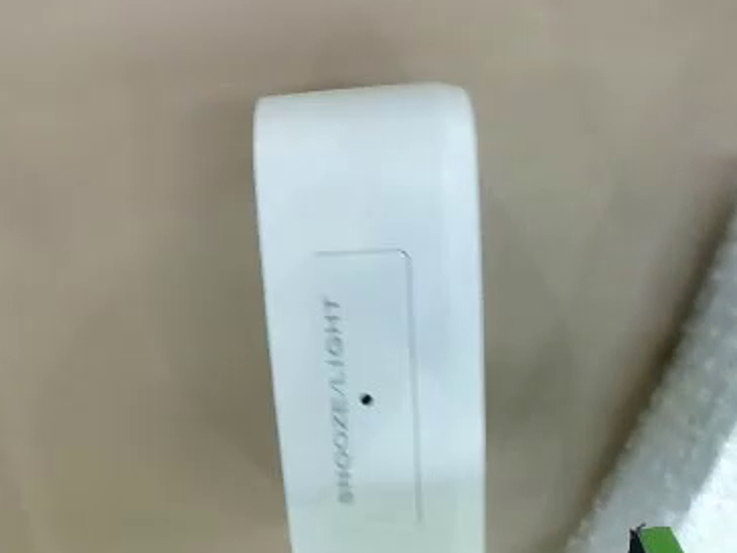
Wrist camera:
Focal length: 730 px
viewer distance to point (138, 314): 8.8 inches
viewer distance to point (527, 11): 8.5 inches
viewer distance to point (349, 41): 8.4 inches
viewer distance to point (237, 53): 8.4 inches
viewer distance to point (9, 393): 8.9 inches
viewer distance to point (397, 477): 6.4 inches
